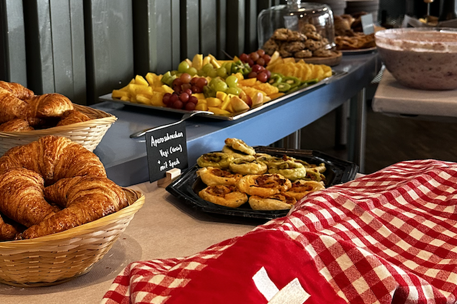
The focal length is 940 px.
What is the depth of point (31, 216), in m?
1.067
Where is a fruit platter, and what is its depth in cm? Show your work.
Location: (224, 84)
Edge pixels: (99, 96), (343, 72)
Size in the image = √((343 − 99)² + (96 − 72)²) = 245 px
Physical size ≈ 47.8 cm
Distance = focal length × physical size ÷ size in the image = 940 × 47.8 ÷ 245 = 183.4 cm
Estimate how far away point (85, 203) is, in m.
1.064
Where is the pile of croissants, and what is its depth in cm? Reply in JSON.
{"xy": [20, 195], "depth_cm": 107.9}
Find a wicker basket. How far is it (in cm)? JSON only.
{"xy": [46, 251], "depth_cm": 104.4}
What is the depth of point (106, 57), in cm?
194.6
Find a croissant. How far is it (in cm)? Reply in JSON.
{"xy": [51, 159], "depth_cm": 117.5}
